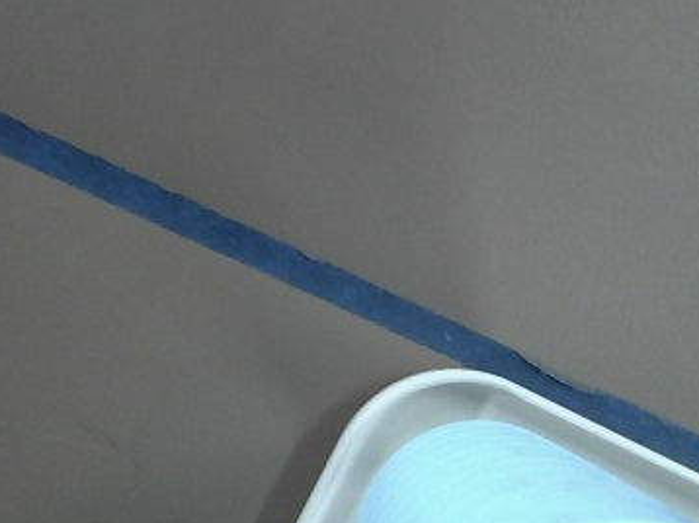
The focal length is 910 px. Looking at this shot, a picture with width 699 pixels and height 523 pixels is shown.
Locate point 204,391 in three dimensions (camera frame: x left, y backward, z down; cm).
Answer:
(3.9, -24.4, 3.5)

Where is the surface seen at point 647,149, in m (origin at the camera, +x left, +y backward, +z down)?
(-0.084, -0.261, -0.032)

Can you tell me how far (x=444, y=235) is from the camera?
252mm

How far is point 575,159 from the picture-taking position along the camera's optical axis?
257 millimetres

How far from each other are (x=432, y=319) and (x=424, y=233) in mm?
24

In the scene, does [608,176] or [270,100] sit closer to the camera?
[270,100]

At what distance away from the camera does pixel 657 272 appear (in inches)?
10.47

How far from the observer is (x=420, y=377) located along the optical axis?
0.247 metres

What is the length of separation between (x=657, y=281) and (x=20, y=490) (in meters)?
0.185

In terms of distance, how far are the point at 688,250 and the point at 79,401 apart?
17.6 cm

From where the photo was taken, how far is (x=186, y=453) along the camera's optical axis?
0.245 metres

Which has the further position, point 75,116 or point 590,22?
point 590,22

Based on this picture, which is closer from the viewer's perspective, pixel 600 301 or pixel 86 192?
pixel 86 192

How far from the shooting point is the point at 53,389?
236 millimetres

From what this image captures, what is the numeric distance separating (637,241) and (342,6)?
0.351 feet

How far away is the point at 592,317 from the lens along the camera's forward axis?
264mm

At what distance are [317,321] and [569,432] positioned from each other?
0.248 feet

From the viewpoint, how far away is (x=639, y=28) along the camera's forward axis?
0.256 m

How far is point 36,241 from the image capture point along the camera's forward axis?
0.230 meters

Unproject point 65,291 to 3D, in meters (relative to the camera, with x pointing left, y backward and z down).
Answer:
(0.074, -0.233, 0.008)

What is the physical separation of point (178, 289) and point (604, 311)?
12.1 centimetres
